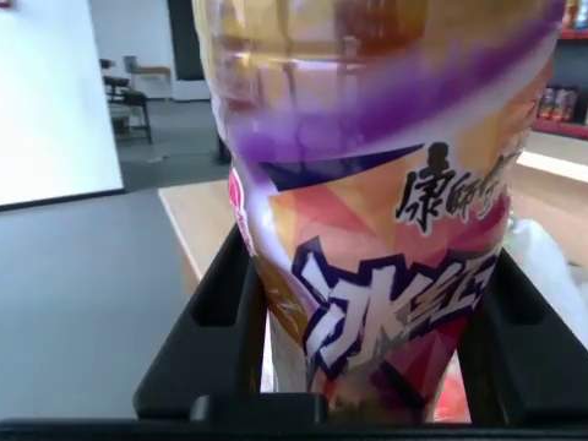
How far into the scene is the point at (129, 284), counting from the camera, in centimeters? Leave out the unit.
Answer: 214.1
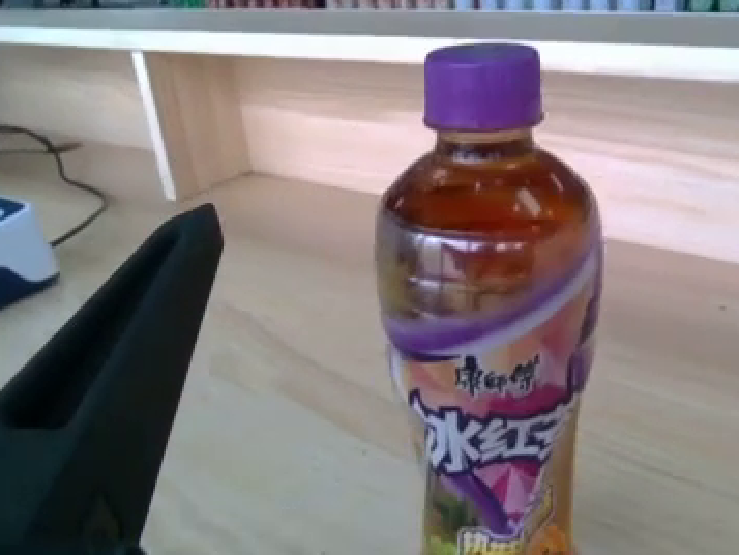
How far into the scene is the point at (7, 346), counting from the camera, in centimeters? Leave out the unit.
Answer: 49.8
